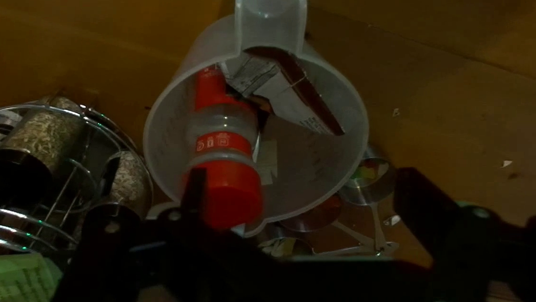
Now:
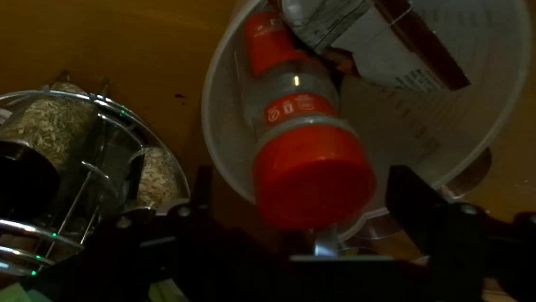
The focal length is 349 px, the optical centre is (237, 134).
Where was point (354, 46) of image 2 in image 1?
[269, 95]
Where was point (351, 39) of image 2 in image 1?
[267, 90]
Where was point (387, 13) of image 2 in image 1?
[289, 78]
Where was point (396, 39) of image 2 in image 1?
[296, 96]
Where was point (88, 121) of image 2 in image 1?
[77, 129]
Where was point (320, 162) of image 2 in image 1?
[221, 186]
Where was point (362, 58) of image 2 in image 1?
[276, 104]
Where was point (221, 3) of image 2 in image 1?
[185, 42]
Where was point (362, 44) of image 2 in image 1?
[275, 95]
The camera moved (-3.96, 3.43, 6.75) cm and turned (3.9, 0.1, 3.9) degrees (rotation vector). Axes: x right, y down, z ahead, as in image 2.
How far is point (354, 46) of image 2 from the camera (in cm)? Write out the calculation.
Match in image 1: (269, 95)
Lens distortion: small
Corrected for the turn = (269, 95) rotated by (-3.9, -0.1, -3.9) degrees = (266, 117)
Disparity in x = 266 - 354 = -88 px
Pixels from centre = 266 - 237 = 29 px
Depth = (focal length · move right - pixels from centre · move ahead) / disparity = (349 · (-3.96) - 29 · 6.75) / (-88) = (-1382.04 - 195.75) / (-88) = -1577.79 / (-88) = 17.9 cm
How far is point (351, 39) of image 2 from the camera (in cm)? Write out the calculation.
Match in image 1: (267, 90)
Lens distortion: small
Corrected for the turn = (267, 90) rotated by (-3.9, -0.1, -3.9) degrees = (264, 112)
Disparity in x = 264 - 351 = -87 px
Pixels from centre = 264 - 237 = 27 px
Depth = (focal length · move right - pixels from centre · move ahead) / disparity = (349 · (-3.96) - 27 · 6.75) / (-87) = (-1382.04 - 182.25) / (-87) = -1564.29 / (-87) = 18.0 cm
